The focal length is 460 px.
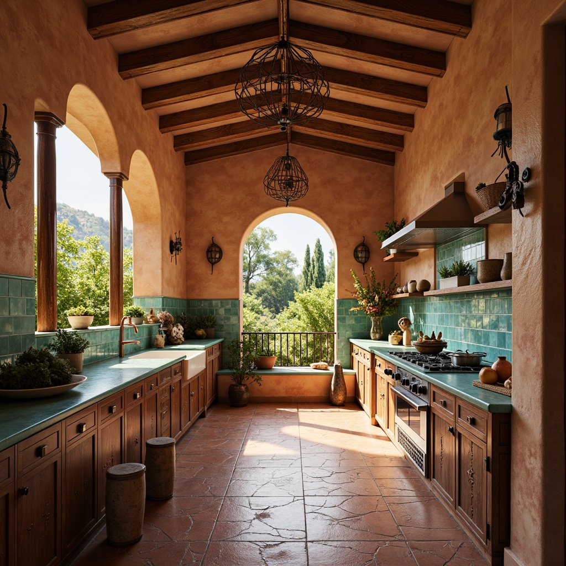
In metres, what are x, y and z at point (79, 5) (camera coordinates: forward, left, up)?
(3.91, 1.74, 2.38)

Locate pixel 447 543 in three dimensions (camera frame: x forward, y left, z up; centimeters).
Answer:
(281, -101, -160)

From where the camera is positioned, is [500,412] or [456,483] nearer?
[500,412]

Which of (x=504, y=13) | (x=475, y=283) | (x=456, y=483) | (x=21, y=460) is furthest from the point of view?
(x=475, y=283)

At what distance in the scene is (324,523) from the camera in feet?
10.1

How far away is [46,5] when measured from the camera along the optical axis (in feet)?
11.1

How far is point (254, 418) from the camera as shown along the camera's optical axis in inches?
234

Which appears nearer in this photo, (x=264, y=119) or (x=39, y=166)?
(x=39, y=166)

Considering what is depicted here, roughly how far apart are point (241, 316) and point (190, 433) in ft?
8.83

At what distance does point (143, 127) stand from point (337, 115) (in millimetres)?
2600

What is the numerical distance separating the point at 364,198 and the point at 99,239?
596 inches

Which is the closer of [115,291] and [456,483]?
[456,483]

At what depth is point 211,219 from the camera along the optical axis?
764 cm

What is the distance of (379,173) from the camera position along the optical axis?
7574 mm

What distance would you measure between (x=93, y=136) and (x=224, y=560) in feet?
13.8

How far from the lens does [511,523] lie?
2.45 meters

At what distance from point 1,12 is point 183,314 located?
4870mm

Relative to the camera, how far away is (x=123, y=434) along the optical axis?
10.5ft

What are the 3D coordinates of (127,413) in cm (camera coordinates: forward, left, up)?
(327, 111, -94)

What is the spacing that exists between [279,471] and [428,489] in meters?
1.25

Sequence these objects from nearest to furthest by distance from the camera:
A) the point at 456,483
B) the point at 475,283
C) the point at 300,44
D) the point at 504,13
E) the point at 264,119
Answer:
the point at 456,483
the point at 504,13
the point at 475,283
the point at 300,44
the point at 264,119

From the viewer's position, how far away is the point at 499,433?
8.13ft

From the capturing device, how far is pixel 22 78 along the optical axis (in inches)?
121
